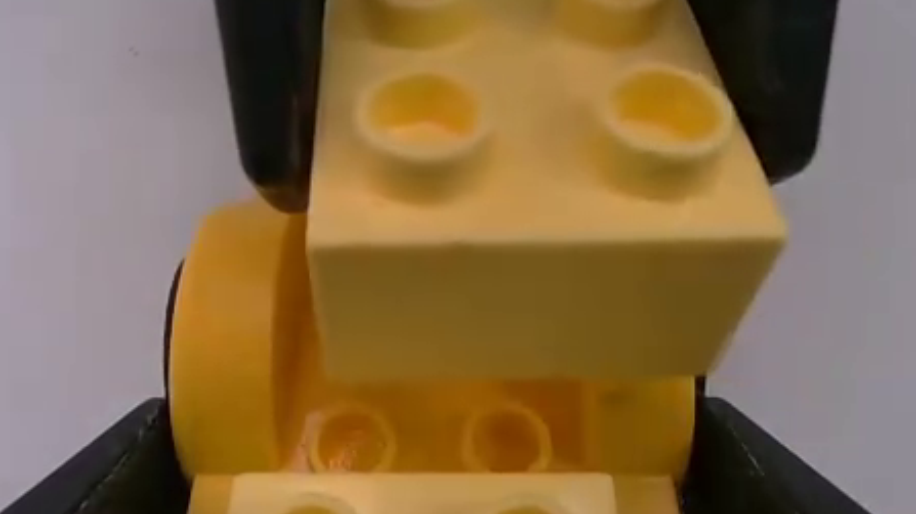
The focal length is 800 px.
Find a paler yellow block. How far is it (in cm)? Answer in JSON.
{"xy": [542, 199], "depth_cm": 5.7}
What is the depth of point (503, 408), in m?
0.081
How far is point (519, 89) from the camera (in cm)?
6.3
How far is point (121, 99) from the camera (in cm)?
15.3
